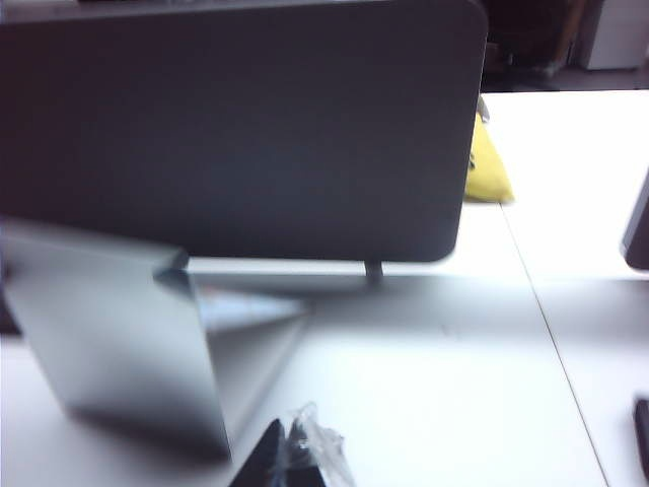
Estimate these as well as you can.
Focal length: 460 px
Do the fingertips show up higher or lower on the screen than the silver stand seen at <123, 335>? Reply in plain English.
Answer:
In the photo, the fingertips appear lower than the silver stand seen at <123, 335>.
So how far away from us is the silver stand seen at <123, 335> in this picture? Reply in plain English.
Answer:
It's roughly 36.1 cm from the lens.
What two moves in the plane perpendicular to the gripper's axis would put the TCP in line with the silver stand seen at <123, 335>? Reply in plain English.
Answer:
You'd move 15.7 cm left and 16.9 cm down.
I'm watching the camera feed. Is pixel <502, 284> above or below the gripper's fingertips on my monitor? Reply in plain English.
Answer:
Pixel <502, 284> appears above the gripper's fingertips in the photo.
